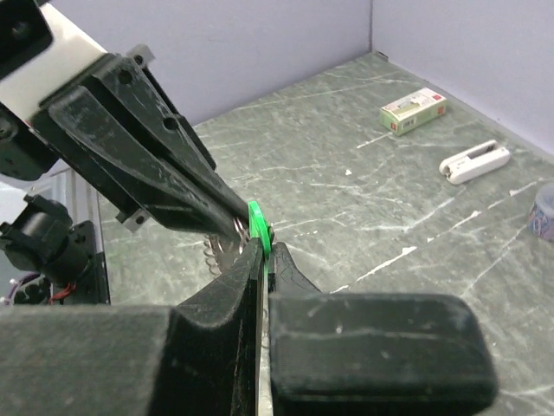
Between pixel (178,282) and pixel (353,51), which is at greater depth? Farther: pixel (353,51)
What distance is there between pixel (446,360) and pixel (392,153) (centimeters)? Best guess: 61.1 centimetres.
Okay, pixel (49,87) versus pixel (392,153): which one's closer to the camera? Going with pixel (49,87).
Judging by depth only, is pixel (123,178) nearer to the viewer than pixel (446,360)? No
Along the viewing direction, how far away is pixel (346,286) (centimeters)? Roughly 46.1 centimetres.
